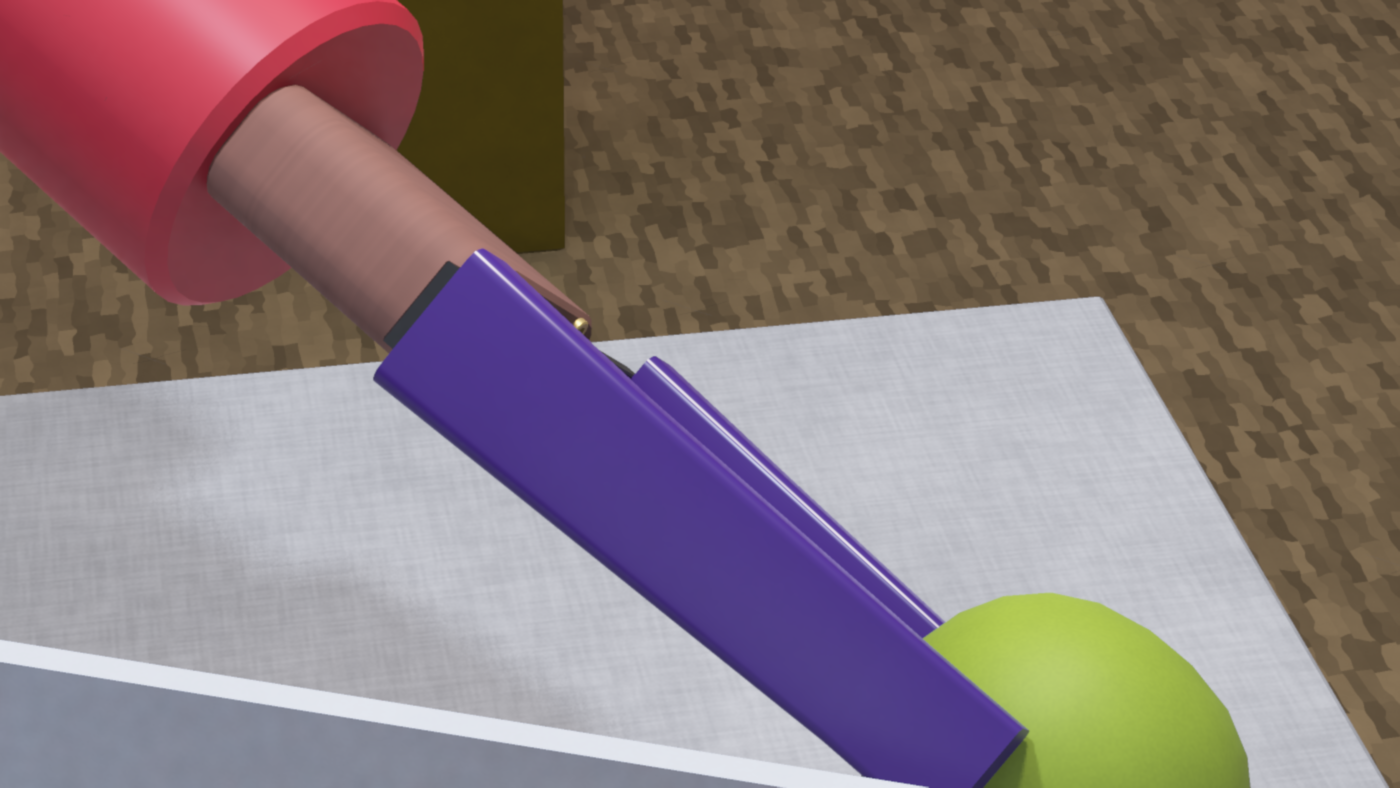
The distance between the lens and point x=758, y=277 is 2331 mm.
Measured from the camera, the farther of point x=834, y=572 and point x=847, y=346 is point x=847, y=346.
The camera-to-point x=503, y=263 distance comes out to 540 mm.
